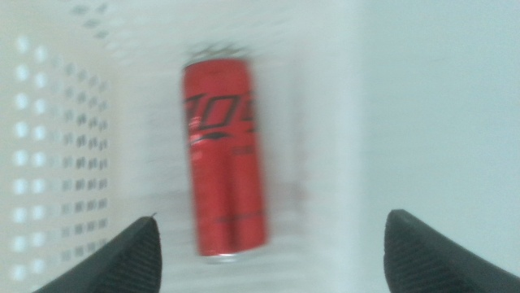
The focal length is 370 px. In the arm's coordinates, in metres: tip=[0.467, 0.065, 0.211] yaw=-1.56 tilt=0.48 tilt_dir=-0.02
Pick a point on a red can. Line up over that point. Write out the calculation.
Red can: pixel (228, 194)
Spot straight below the gripper: (267, 207)
Gap right in the image ~ -0.025 m
Gap up in the image ~ 0.011 m
Image right, in the arm's axes = (cos(yaw), sin(yaw)) = (cos(-1.56), sin(-1.56)) = (0.011, -1.000)
Image up, in the arm's axes = (-sin(yaw), cos(yaw)) = (1.000, 0.011)
Move = gap right * image right + gap up * image up = -0.025 * (0.011, -1.000) + 0.011 * (1.000, 0.011) = (0.011, 0.025) m
Goal = tip + move = (0.467, 0.065) + (0.011, 0.025) = (0.478, 0.090) m
Length of the move = sqrt(0.011**2 + 0.025**2) = 0.027 m
Lined up to begin with (within 0.02 m)? 0.027 >= 0.02, so no
